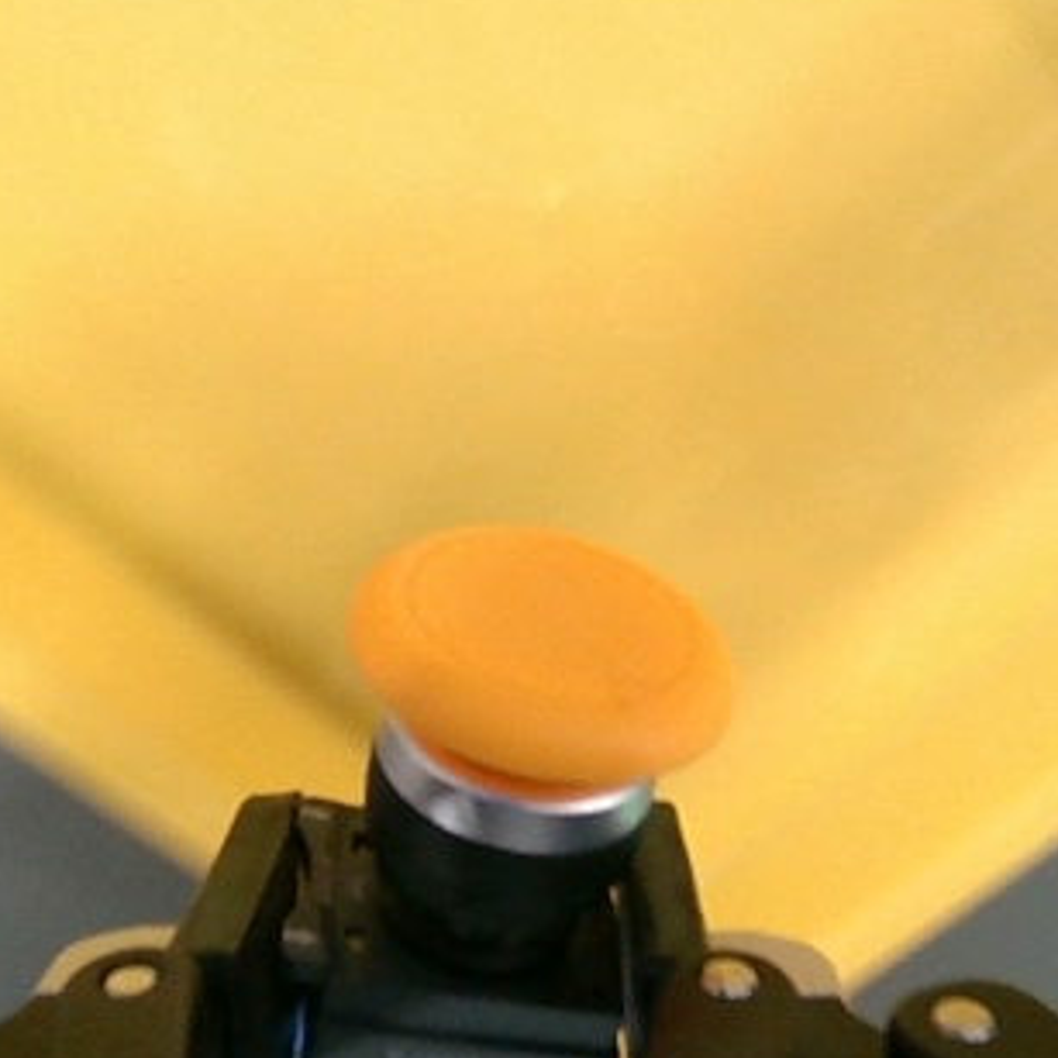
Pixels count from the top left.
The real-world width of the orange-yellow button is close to 38 mm.
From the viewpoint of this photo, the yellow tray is 221 mm away.
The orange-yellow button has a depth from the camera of 134 mm.
